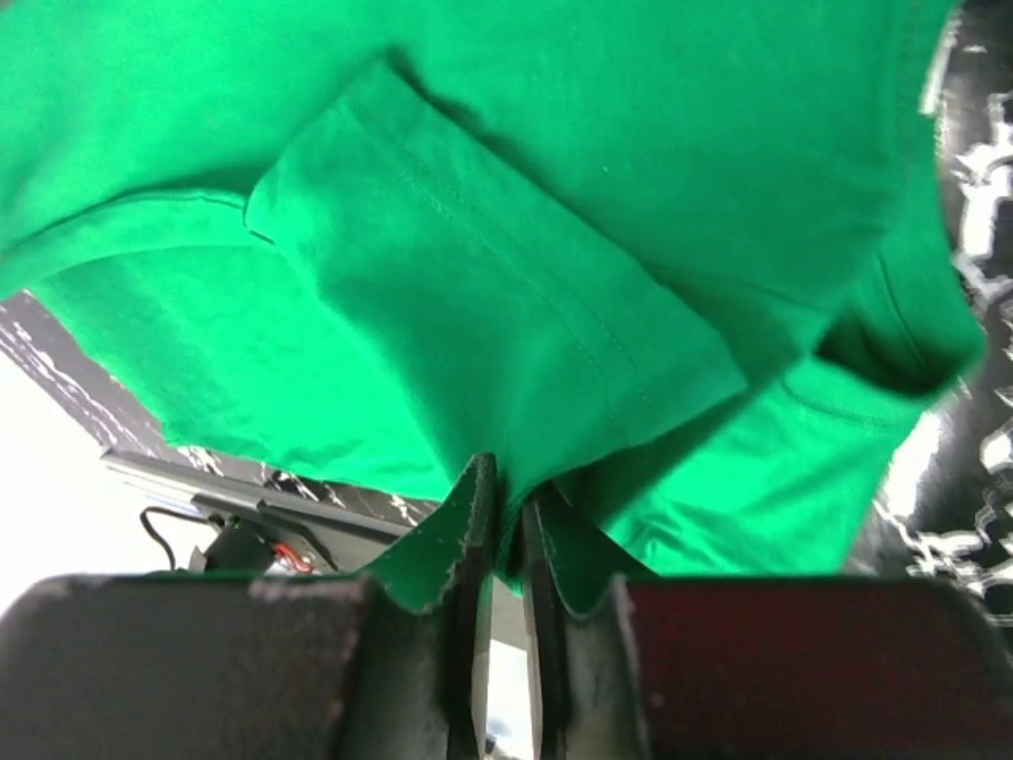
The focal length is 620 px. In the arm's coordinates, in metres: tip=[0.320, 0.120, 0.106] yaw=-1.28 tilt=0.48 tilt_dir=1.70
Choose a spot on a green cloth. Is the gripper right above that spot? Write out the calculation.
Green cloth: pixel (374, 244)
Going straight down, the gripper lands at: (609, 307)
Offset right in the picture ≈ -0.089 m
Offset up in the picture ≈ -0.002 m
Picture right, in the arm's axes = (cos(yaw), sin(yaw)) = (cos(-1.28), sin(-1.28)) = (0.287, -0.958)
Picture up, in the arm's axes = (-sin(yaw), cos(yaw)) = (0.958, 0.287)
Move = offset right * picture right + offset up * picture up = -0.089 * (0.287, -0.958) + (-0.002) * (0.958, 0.287) = (-0.027, 0.085) m
Goal = tip + move = (0.320, 0.120) + (-0.027, 0.085) = (0.293, 0.205) m
Distance to move = sqrt((-0.027)^2 + 0.085^2) = 0.089 m
Lined up (within 0.02 m)? 0.089 >= 0.02, so no
